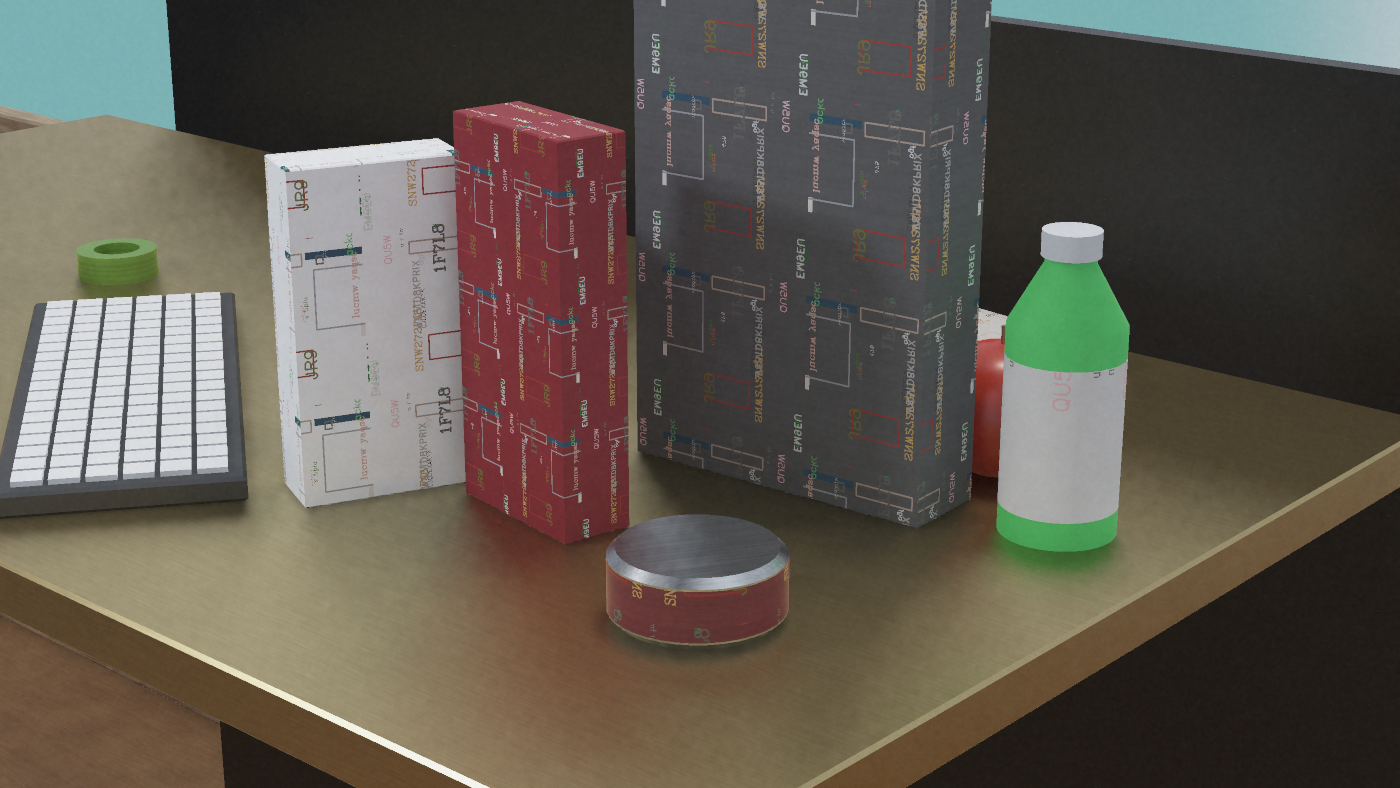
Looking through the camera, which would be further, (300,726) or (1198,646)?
(1198,646)

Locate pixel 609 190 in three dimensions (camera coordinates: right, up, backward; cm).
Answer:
(-4.4, 9.9, -109.7)

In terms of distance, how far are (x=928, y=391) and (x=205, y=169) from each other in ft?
3.178

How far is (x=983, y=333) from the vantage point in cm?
143.6

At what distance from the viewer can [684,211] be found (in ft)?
3.938

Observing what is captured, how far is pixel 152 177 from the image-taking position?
1895mm

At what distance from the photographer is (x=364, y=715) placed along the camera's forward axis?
960mm

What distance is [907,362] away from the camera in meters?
1.135

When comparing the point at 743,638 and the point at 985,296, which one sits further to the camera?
the point at 985,296

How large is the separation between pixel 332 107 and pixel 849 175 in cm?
101.8

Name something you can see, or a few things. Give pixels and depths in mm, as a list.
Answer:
- box [544, 316]: 1110 mm
- bottle [1063, 400]: 1105 mm

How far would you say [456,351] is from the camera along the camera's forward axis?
119.5cm

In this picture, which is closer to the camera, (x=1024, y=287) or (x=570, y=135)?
(x=570, y=135)

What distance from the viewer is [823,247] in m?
1.149

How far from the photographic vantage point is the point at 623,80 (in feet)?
5.900

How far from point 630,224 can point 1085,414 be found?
30.66 inches

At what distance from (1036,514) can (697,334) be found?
212 mm

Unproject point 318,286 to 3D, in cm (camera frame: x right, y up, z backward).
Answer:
(-19.4, 5.5, -115.1)
